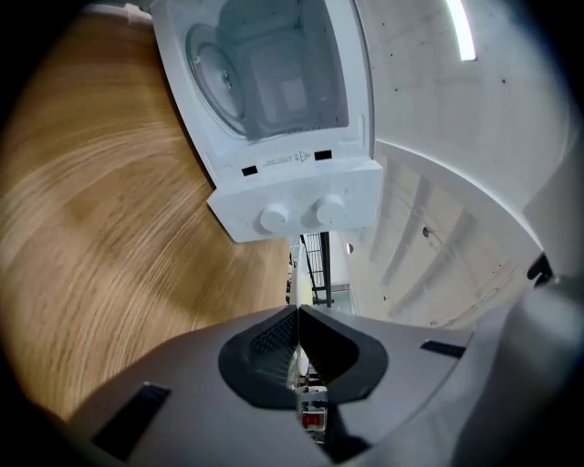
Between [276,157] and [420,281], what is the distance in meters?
4.447

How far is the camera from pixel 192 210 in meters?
0.170

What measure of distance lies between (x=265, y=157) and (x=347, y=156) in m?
0.111

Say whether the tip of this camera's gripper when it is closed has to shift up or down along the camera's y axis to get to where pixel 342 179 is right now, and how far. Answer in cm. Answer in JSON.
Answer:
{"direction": "up", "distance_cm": 12.5}

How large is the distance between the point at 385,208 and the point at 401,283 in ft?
8.734

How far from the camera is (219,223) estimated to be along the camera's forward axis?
228 millimetres

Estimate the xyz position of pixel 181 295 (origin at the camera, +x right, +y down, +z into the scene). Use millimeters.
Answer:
(-139, 71, 134)

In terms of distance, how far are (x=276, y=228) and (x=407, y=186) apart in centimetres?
444.7

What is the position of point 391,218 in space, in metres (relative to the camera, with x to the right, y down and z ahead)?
(3.315, -0.663, 4.121)

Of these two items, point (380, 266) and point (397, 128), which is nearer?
point (397, 128)

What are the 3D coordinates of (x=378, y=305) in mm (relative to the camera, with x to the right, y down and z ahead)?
(3550, 2857, 5008)

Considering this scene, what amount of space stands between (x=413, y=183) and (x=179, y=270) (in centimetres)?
438.7

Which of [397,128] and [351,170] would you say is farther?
[397,128]

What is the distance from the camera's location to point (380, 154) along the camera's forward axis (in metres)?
3.885

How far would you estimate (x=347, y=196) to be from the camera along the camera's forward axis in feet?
0.560

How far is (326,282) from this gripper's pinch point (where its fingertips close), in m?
1.854

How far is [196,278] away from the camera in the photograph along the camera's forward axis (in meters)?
0.164

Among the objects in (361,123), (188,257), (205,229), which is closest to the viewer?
(361,123)

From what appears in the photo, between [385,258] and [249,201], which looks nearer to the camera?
[249,201]

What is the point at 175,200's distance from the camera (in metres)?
0.142

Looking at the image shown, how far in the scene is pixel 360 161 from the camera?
0.154 metres

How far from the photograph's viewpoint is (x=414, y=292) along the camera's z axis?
121.93 inches

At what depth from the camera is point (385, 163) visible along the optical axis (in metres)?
3.737

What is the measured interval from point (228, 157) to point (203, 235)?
12.2 centimetres

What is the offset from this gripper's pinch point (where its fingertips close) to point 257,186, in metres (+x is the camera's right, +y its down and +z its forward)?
(-0.056, -0.121, 0.062)

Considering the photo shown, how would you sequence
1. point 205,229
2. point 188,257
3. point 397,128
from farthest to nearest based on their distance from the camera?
point 397,128 → point 205,229 → point 188,257

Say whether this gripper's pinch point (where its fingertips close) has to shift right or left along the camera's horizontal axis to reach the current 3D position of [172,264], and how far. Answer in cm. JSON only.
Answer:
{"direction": "left", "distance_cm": 15.2}
